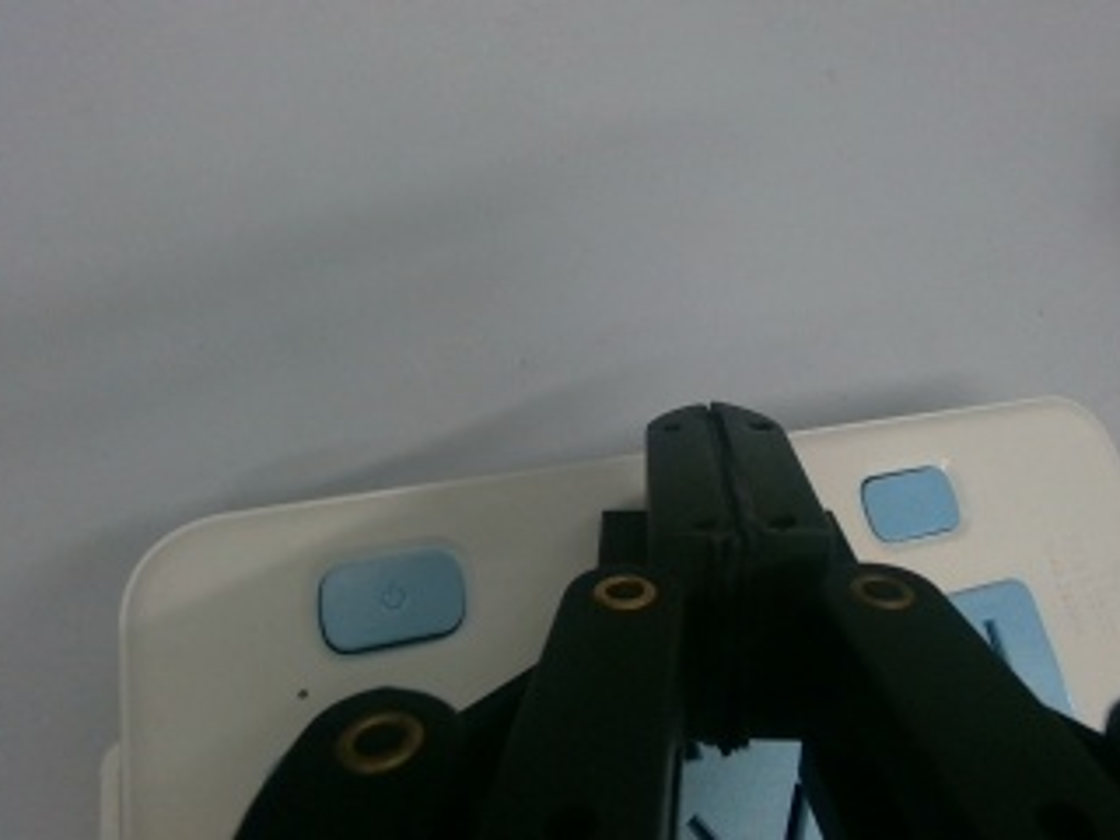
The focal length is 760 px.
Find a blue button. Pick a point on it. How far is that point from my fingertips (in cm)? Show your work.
Where the fingertips would meet: pixel (702, 470), depth ≈ 11.4 cm
Blue button: pixel (393, 600), depth ≈ 10.1 cm
Forward = object depth - fingertip depth = 10.1 - 11.4 = -1.3 cm
Right of the fingertips ≈ -4.2 cm
Down from the fingertips ≈ 1.6 cm
Distance = √(forward² + right² + down²) = √((-1.3)² + (-4.2)² + 1.6²) = 4.7 cm
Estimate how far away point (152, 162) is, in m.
0.145
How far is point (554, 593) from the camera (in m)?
0.107
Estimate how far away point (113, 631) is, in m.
0.119
